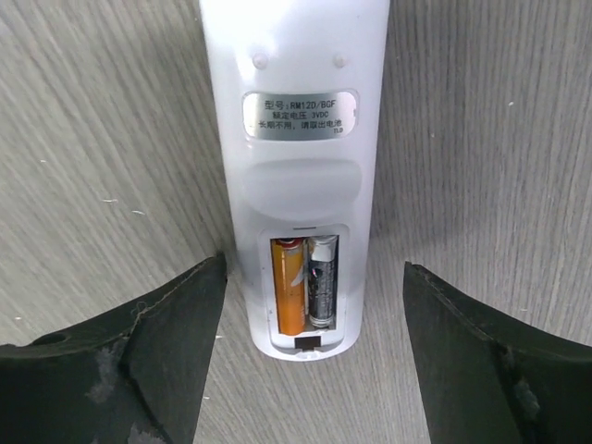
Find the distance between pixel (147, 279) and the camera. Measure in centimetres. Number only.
15.6

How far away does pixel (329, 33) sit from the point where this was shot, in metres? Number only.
0.089

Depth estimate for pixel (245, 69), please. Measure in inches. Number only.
3.6

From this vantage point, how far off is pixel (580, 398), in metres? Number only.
0.050

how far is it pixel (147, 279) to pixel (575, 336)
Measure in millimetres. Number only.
209

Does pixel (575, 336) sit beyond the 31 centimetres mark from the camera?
no

